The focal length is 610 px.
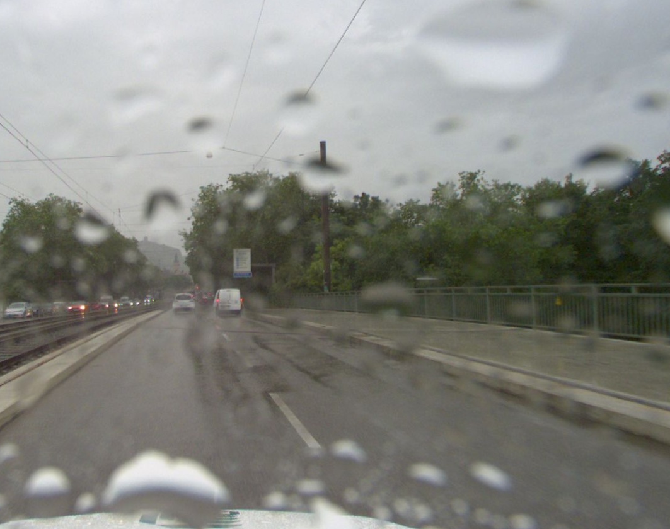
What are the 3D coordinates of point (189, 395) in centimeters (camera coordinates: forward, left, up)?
(818, 202, -179)

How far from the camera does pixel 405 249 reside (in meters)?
50.1

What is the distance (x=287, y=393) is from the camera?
8491mm

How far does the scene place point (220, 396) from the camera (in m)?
8.03

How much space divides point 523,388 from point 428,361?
3156 mm

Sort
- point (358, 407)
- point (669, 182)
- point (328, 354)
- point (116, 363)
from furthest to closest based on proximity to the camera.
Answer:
point (669, 182) → point (328, 354) → point (116, 363) → point (358, 407)

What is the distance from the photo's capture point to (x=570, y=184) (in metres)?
62.6

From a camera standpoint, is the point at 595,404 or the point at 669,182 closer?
the point at 595,404

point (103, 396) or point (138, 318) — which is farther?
point (138, 318)

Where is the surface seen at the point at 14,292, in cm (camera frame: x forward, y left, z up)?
(7122, 4090, -351)

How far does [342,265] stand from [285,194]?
569 inches

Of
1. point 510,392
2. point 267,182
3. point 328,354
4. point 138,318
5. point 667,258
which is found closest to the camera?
point 510,392

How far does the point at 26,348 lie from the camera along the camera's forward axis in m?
14.1

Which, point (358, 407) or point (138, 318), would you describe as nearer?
point (358, 407)

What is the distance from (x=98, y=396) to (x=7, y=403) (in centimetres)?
156

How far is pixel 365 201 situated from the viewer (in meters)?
69.0

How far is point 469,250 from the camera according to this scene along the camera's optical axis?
5154cm

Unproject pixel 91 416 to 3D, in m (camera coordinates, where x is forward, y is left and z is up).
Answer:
(6.56, 2.79, -1.74)

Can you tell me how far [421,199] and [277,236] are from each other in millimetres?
14883

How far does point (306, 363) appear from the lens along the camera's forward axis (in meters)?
12.0

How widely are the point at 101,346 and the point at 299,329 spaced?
938cm

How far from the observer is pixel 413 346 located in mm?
13747

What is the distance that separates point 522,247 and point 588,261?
13.2 m
